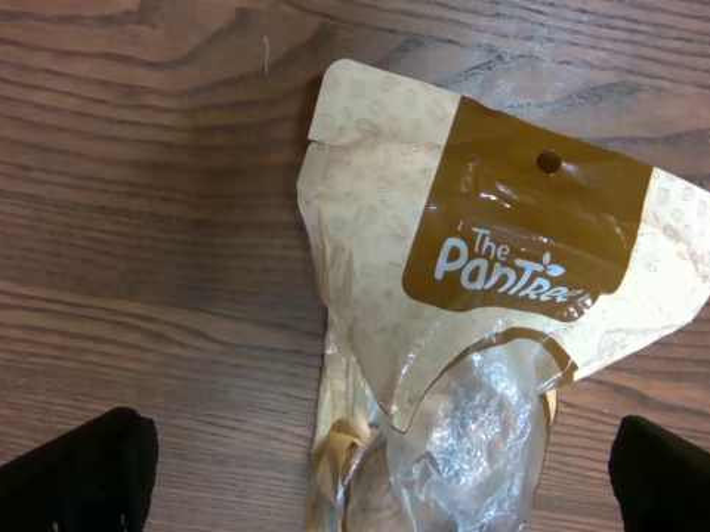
The segment joining the surface at 469,167 and the surface at 127,396 has a length of 7 inches.
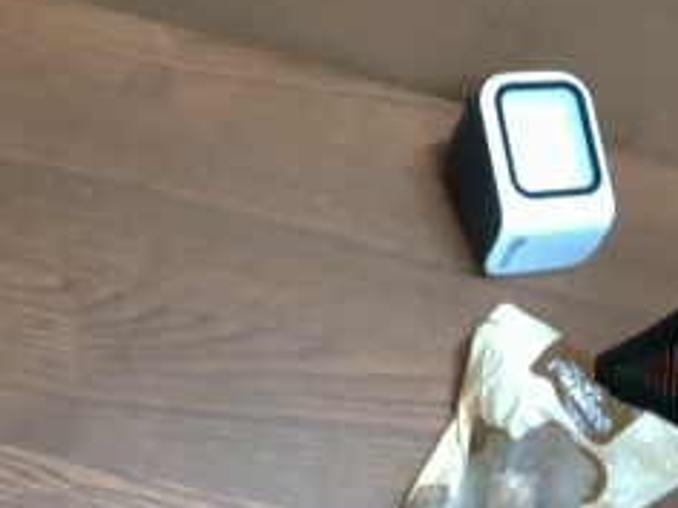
The segment joining the surface at 259,305 and the surface at 104,500 has a length of 7 inches.
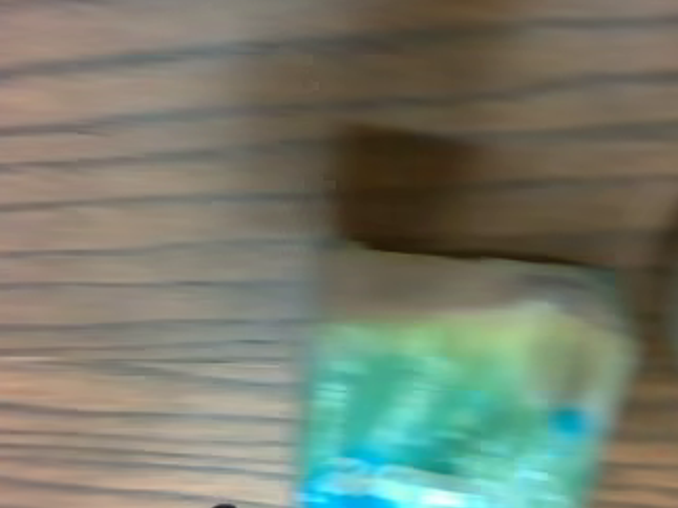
The segment joining the surface at 110,108 and the surface at 620,408 has a length of 4 inches.
